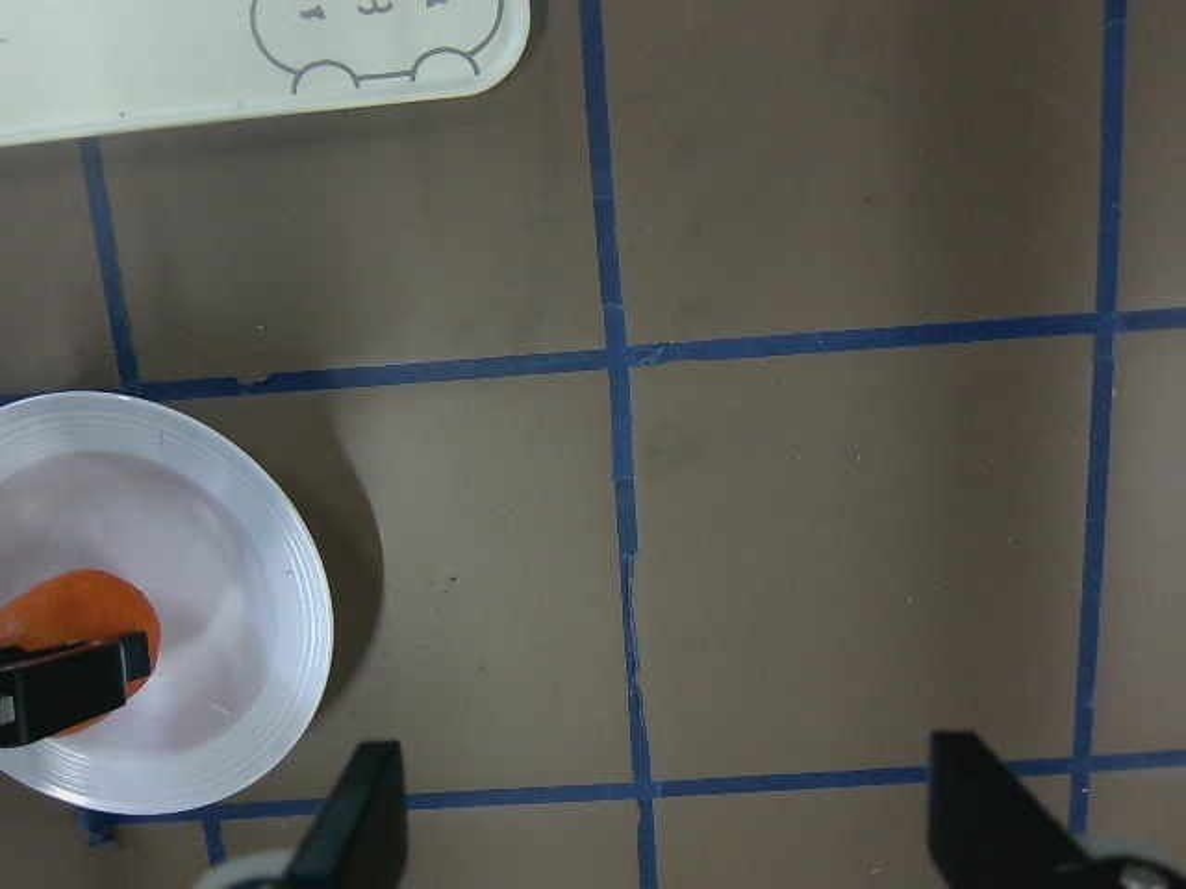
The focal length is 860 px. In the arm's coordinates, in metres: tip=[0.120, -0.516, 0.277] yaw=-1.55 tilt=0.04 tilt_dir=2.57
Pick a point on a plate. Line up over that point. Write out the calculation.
Plate: at (117, 486)
Where the gripper would land: (633, 477)
Error right in the image: about -0.260 m
Error up in the image: about 0.002 m
Image right, in the arm's axes = (cos(yaw), sin(yaw)) = (cos(-1.55), sin(-1.55)) = (0.021, -1.000)
Image up, in the arm's axes = (-sin(yaw), cos(yaw)) = (1.000, 0.021)
Move = error right * image right + error up * image up = -0.260 * (0.021, -1.000) + 0.002 * (1.000, 0.021) = (-0.003, 0.260) m
Target = tip + move = (0.120, -0.516) + (-0.003, 0.260) = (0.117, -0.256) m
Distance to move = sqrt((-0.003)^2 + 0.260^2) = 0.260 m
Lined up already (within 0.02 m)? 0.260 >= 0.02, so no
